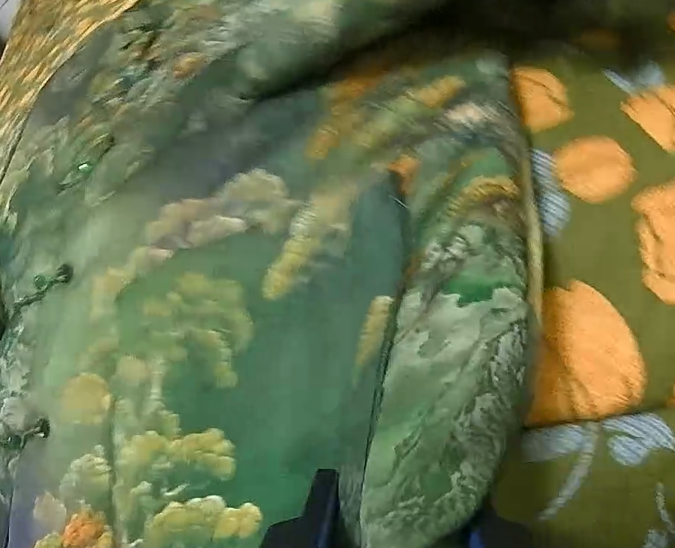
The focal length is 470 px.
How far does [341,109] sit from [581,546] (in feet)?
0.61

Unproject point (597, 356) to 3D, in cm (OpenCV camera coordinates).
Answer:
(7.0, 2.0, 11.0)

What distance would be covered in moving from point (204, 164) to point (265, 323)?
108 mm

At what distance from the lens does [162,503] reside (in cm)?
14.2

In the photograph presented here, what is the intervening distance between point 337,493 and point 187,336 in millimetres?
94

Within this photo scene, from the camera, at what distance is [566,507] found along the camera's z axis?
9.5cm

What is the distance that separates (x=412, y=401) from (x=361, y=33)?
16.5 cm

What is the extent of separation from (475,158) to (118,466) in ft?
0.57

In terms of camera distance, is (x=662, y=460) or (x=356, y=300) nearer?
(x=662, y=460)

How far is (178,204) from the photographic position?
218mm

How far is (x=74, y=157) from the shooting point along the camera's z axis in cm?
32.5

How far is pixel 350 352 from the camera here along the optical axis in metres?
0.13

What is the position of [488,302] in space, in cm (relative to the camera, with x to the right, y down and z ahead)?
(3.5, 0.6, 10.5)

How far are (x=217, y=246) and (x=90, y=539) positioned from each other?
13.5 cm

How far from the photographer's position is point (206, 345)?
0.17 metres

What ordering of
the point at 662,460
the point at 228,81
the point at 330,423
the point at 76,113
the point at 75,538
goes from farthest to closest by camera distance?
the point at 76,113 > the point at 228,81 > the point at 75,538 > the point at 330,423 > the point at 662,460

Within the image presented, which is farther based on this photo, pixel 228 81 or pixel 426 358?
pixel 228 81

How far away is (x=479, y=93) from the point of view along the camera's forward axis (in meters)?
0.16

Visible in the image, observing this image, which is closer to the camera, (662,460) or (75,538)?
(662,460)

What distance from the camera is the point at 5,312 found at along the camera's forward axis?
28.5 cm

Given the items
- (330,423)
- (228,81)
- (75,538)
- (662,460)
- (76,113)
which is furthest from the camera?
(76,113)

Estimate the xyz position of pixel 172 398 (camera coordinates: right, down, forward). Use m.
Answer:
(-0.062, 0.044, 0.161)

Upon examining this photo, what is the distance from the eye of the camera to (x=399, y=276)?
135 mm
